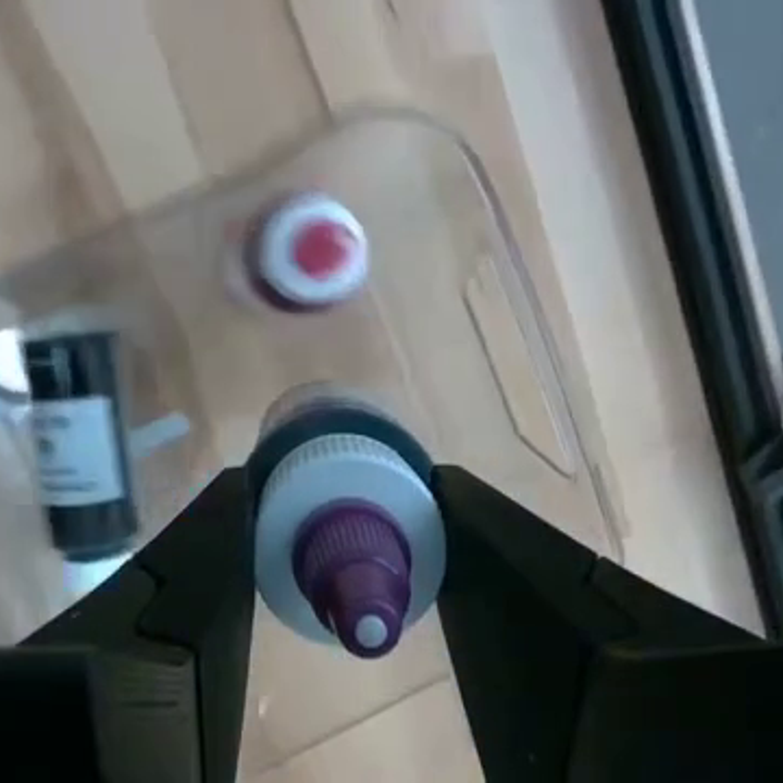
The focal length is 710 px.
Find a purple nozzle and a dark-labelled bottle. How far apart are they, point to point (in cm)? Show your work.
Purple nozzle: at (340, 542), depth ≈ 8.7 cm
Dark-labelled bottle: at (79, 470), depth ≈ 24.6 cm
Gap in the image plane ≈ 8.0 cm
Depth gap = 24.6 - 8.7 = 15.9 cm
Distance = sqrt(gap in the image plane^2 + depth gap^2) = sqrt(8.0^2 + 15.9^2) = 17.8 cm
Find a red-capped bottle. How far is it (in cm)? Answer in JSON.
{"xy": [309, 249], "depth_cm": 19.0}
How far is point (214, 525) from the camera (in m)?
0.084
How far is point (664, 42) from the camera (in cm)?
28.9
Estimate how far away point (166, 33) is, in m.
0.273
